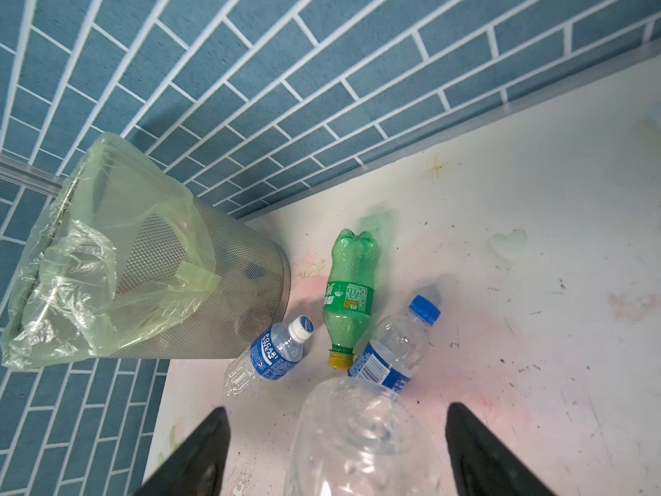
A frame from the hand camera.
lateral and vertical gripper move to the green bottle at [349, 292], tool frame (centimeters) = right by 2.1 and down by 9.5
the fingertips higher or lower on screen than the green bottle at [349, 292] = lower
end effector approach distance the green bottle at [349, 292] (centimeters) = 21.9
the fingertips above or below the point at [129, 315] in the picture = below
